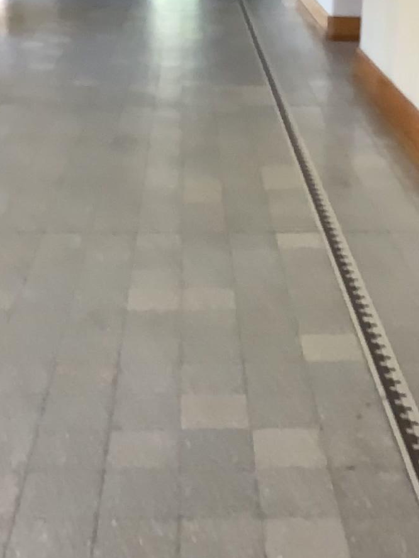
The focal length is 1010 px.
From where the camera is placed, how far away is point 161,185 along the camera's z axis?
489cm

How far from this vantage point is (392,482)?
2.67 metres

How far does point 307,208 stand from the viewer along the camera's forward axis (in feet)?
15.1

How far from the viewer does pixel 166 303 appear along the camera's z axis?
12.1 feet

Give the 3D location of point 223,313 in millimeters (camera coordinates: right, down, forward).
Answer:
(47, 119, 3608)

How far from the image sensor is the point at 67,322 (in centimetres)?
352

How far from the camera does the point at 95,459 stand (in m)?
2.77

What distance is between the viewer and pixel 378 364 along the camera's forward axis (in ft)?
10.7

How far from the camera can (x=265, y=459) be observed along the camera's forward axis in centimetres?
277

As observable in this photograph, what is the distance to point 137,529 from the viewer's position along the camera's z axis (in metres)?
2.49
